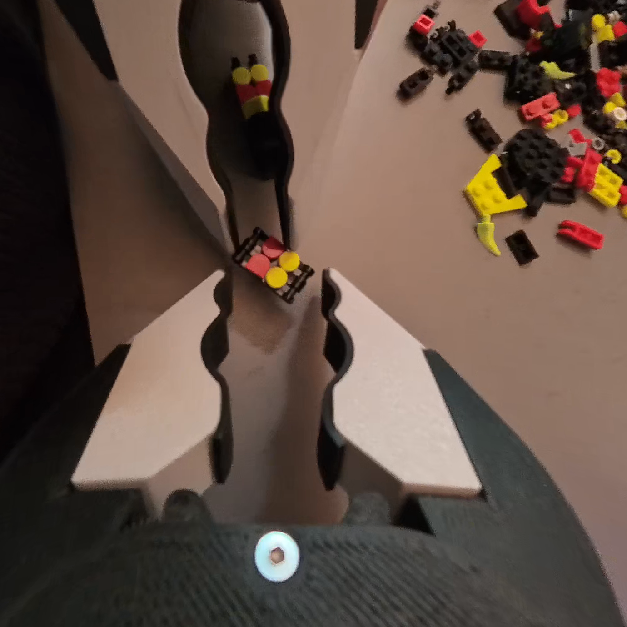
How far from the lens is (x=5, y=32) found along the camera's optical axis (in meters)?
0.099

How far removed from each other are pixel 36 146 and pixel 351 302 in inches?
4.71

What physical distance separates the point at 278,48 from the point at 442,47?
0.130 metres

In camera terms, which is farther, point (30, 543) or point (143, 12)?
point (143, 12)

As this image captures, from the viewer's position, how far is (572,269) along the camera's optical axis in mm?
202

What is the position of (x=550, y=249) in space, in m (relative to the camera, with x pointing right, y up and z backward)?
(0.120, 0.034, -0.200)

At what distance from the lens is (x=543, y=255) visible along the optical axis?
0.652ft

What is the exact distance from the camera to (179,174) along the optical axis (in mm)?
111

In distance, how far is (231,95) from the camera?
0.162 m

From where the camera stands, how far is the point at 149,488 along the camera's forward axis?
0.061m

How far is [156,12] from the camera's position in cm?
8.6

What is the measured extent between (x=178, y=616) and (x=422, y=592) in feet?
0.100

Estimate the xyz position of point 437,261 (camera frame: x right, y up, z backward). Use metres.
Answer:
(0.058, 0.026, -0.182)

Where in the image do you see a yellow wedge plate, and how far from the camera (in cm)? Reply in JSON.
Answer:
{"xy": [492, 191], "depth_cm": 19.0}

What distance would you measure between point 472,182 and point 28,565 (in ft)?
0.681

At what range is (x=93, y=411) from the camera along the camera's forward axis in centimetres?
7.1
